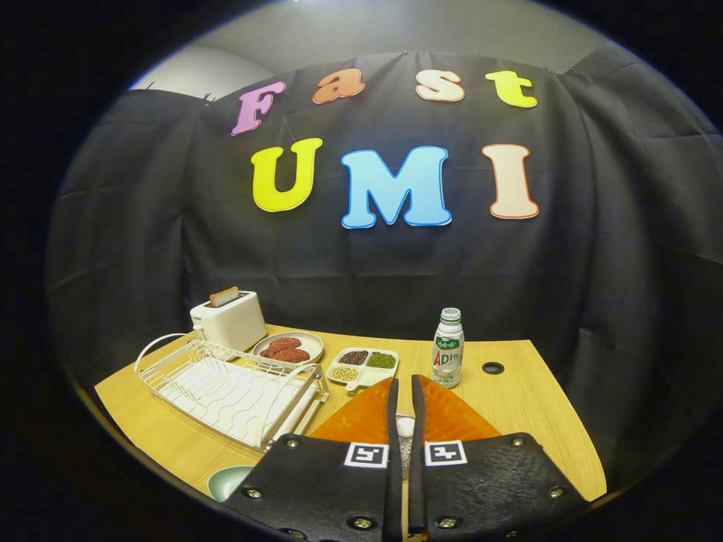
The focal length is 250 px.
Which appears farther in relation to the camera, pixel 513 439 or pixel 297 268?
pixel 297 268

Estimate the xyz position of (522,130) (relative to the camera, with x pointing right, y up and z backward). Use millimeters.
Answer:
(511, 572, -576)

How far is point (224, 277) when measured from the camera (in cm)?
93.5

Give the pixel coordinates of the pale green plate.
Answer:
(230, 481)

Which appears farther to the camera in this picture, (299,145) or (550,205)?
(299,145)

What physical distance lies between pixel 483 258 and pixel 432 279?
17.9 cm

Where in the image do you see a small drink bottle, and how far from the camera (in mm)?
(448, 348), 417 mm

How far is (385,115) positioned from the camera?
695 millimetres

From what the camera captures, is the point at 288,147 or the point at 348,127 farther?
the point at 288,147

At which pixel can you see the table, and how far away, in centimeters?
(552,421), 25.6 centimeters

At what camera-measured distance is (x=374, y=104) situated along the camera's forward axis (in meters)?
0.70

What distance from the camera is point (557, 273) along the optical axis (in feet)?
2.02

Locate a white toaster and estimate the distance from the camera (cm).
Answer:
(230, 320), 58.9 cm

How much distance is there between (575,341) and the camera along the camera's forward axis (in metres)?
0.57

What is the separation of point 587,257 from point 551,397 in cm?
54.1

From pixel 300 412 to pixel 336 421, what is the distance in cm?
38.1

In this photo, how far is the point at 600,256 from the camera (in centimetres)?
49.4

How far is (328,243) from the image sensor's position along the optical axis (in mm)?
811

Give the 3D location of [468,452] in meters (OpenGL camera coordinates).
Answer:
(0.031, -0.067, -0.053)

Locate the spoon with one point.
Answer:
[405,427]

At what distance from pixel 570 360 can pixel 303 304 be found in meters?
1.00

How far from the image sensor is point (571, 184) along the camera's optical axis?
54.1cm

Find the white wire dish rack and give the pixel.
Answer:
(233,387)
